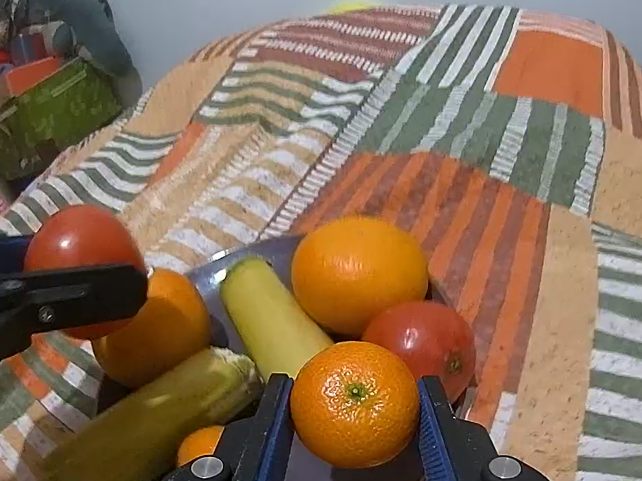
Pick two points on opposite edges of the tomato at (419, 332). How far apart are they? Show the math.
Physical span: about 4.1 cm
Edge pixels: (387, 309), (473, 372)
Apparent span = sqrt((473 - 387)^2 + (372 - 309)^2) = 107 px
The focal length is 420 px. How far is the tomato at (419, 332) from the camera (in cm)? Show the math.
Distance from the camera = focal length * physical span / apparent span = 420 * 4.1 / 107 = 16.1 cm
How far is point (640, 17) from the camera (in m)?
0.806
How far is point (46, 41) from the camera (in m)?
1.006
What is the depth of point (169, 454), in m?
0.155
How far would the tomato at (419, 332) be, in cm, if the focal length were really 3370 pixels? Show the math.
Distance from the camera = focal length * physical span / apparent span = 3370 * 4.1 / 107 = 129.1 cm
